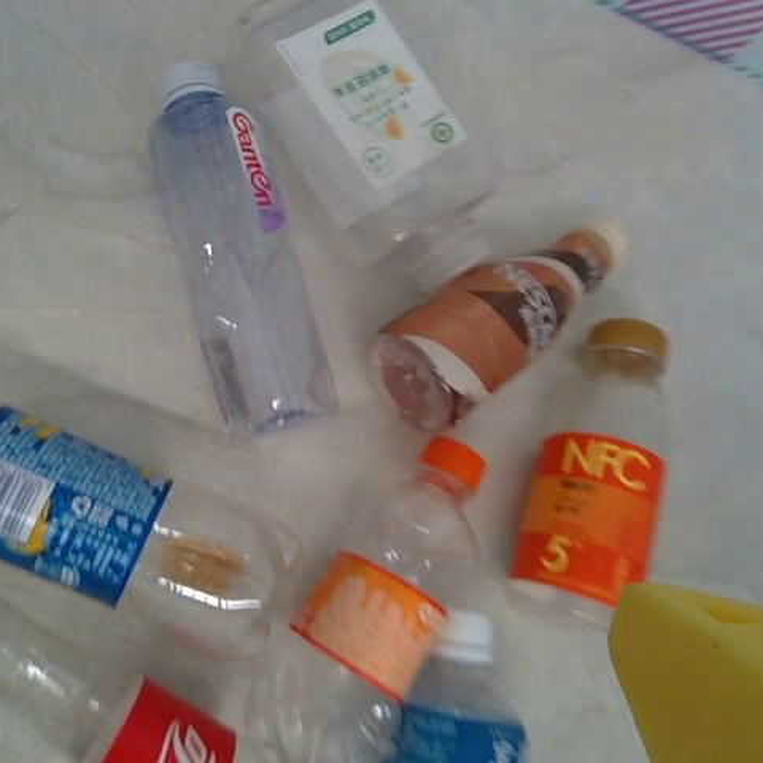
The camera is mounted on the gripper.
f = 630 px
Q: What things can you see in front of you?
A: Plastic bottles, striped pink material, a yellow gripper part
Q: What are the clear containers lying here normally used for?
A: Holding drinks
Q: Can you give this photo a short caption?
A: Plastic bottles scattered on a pale surface
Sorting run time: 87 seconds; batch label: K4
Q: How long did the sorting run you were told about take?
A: The sorting run took 87 seconds.
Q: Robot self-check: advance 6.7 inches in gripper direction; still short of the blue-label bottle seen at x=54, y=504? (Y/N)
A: N
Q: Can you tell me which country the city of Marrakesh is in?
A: Marrakesh is in Morocco.
